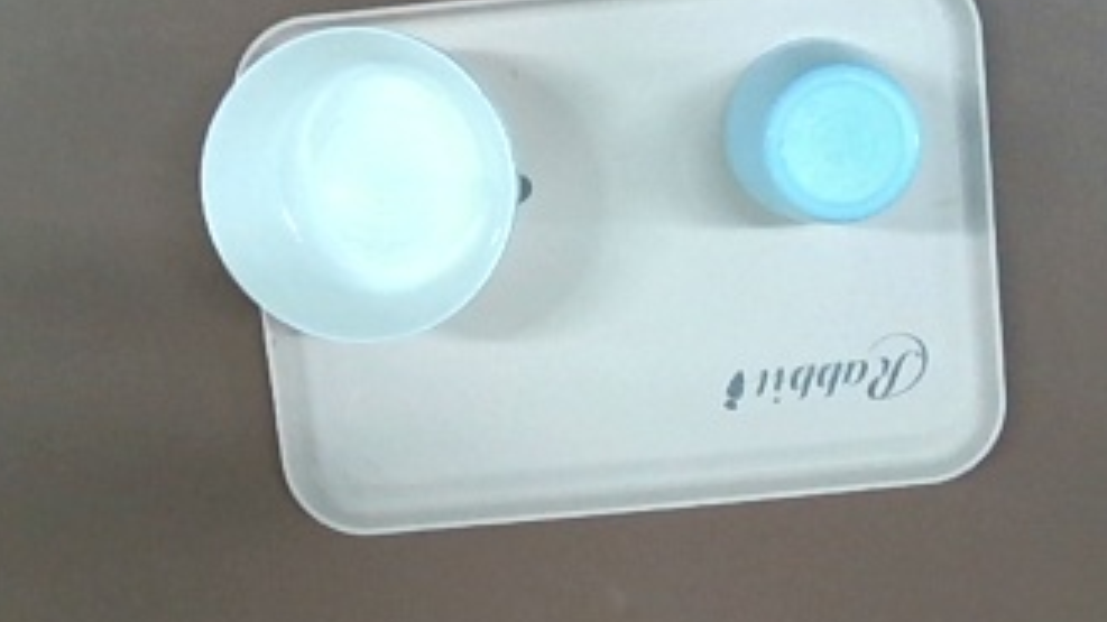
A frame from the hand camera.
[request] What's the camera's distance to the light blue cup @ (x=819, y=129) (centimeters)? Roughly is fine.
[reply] ~45 cm
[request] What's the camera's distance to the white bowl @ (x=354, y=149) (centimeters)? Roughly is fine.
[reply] ~53 cm
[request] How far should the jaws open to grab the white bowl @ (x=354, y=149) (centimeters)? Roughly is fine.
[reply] ~12 cm
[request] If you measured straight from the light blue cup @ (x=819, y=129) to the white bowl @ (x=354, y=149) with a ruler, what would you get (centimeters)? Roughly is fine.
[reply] ~19 cm
